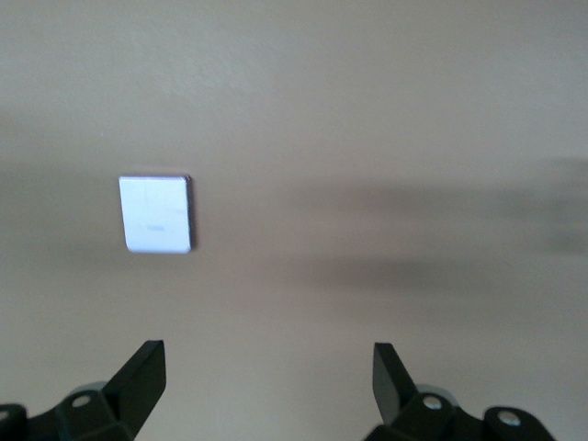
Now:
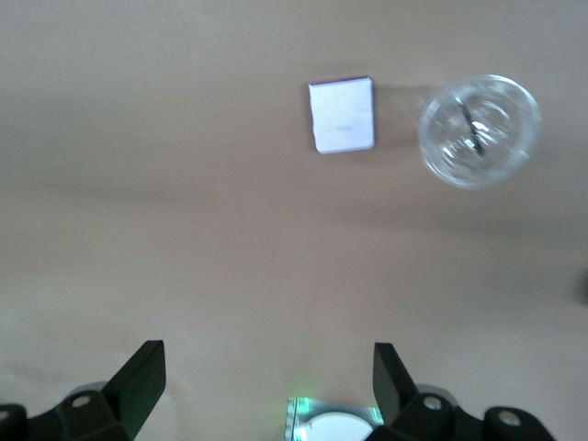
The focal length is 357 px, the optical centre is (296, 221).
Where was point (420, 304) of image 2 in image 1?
out of view
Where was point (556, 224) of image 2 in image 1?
out of view
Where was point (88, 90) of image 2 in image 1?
[233, 168]
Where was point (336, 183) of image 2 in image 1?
[533, 268]
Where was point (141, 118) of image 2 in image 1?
[296, 199]
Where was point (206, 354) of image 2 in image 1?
out of view
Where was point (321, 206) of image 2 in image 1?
[510, 297]
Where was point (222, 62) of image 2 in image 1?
[408, 131]
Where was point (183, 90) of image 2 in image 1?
[354, 165]
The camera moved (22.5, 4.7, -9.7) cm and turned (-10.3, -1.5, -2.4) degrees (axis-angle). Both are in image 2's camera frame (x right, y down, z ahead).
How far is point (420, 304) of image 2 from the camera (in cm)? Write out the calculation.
Match in image 1: out of view, so can't triangulate
Estimated depth ≈ 57.2 cm
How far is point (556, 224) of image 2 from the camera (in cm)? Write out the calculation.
Match in image 1: out of view, so can't triangulate
Estimated depth ≈ 49.1 cm
